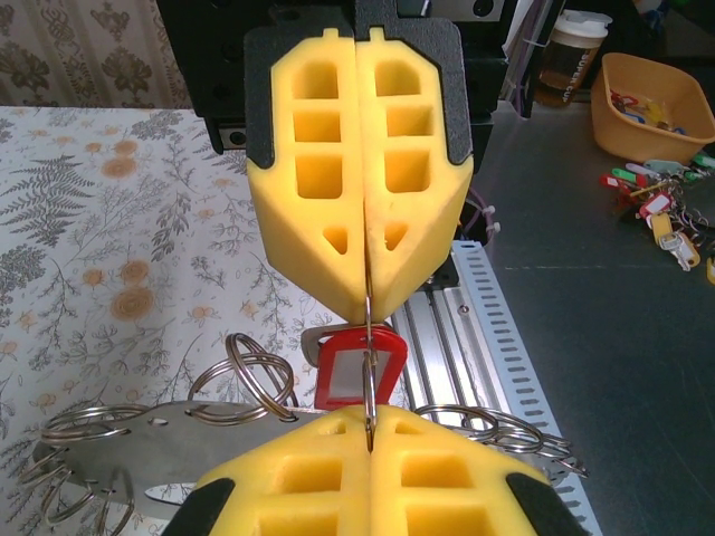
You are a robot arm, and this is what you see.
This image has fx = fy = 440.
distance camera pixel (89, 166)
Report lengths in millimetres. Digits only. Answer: 540
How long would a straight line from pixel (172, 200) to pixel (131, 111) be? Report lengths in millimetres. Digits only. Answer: 207
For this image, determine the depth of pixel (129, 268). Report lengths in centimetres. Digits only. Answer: 45.2
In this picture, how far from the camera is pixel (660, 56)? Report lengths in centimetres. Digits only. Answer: 103.3
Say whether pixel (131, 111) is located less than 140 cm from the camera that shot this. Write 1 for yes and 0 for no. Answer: 1
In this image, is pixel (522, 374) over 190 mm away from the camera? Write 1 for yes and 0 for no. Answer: 1
